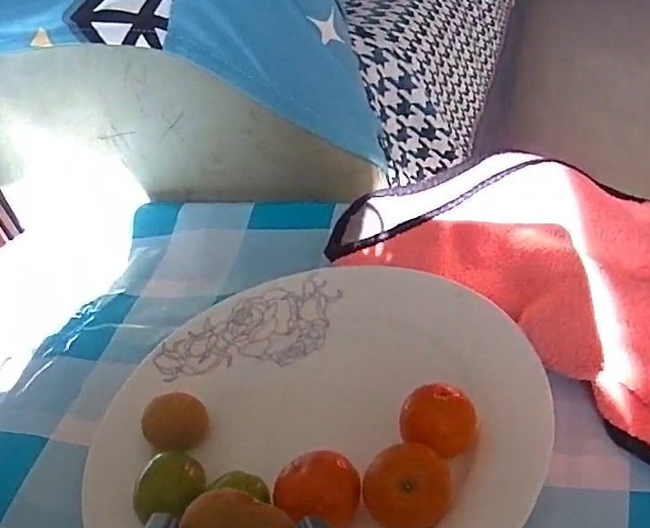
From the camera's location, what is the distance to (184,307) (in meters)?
0.396

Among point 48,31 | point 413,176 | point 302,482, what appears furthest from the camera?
point 413,176

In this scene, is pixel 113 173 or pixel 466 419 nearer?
pixel 466 419

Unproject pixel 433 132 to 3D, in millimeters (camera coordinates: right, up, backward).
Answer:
(87, 105, -520)

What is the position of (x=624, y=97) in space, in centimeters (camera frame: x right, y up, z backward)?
(55.5, 32.2, -112.5)

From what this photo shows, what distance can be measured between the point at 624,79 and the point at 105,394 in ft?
3.862

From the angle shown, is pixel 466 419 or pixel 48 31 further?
pixel 48 31

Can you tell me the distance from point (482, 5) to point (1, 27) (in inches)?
25.75

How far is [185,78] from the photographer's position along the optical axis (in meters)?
0.412

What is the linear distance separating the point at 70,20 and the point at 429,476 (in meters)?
0.354

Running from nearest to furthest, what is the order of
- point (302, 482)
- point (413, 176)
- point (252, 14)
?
point (302, 482), point (252, 14), point (413, 176)

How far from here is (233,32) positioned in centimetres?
37.7

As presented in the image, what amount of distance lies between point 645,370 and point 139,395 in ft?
0.768

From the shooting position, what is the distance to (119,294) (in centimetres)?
41.9

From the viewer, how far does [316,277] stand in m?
0.356

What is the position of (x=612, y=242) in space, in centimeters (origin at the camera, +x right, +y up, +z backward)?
(13.4, 1.4, -29.2)

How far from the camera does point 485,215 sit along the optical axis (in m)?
0.342

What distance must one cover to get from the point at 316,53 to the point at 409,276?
0.486 feet

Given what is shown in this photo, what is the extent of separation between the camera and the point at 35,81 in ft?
1.451

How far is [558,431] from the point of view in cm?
25.9

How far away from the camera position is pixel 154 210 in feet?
1.568

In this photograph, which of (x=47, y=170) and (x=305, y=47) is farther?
(x=47, y=170)

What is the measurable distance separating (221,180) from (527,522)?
31.5 centimetres
